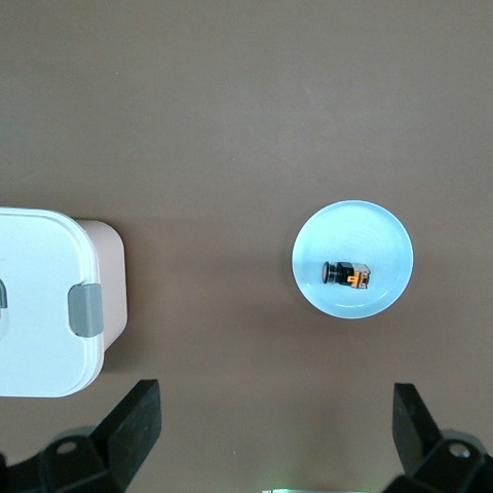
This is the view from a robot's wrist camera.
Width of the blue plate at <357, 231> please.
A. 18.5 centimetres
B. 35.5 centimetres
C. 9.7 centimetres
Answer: A
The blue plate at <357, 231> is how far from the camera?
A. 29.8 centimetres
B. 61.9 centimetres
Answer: B
